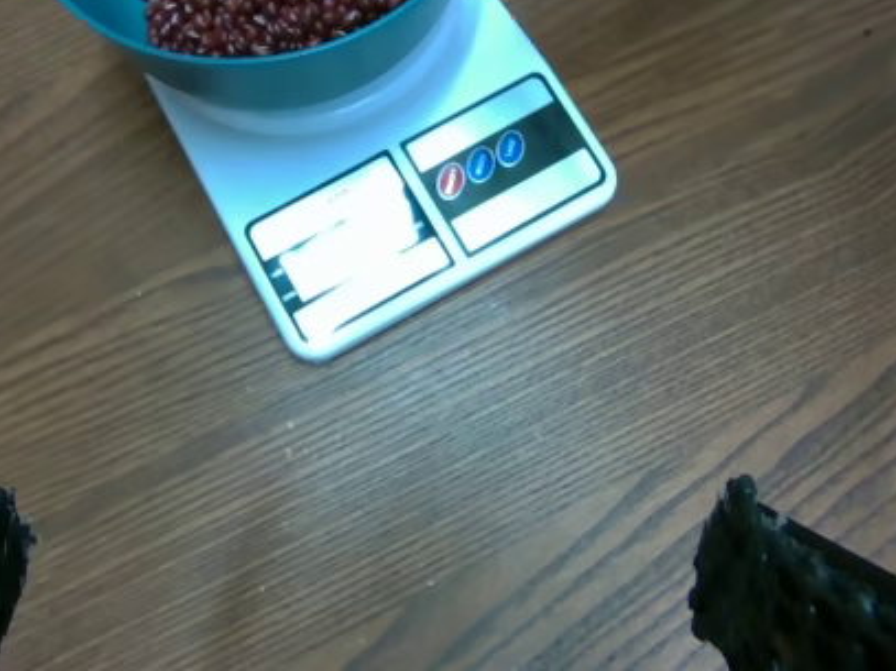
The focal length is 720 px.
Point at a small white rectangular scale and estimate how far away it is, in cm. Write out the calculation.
Location: (386, 188)
Opposite edges: (225, 227), (541, 57)
Span in the image = √((541 - 225)² + (227 - 57)²) = 359 px
Physical span ≈ 15.1 cm
Depth = focal length · physical span / span in the image = 720 · 15.1 / 359 = 30.3 cm
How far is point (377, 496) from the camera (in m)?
0.276
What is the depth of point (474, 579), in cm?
26.5
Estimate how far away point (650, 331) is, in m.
0.288
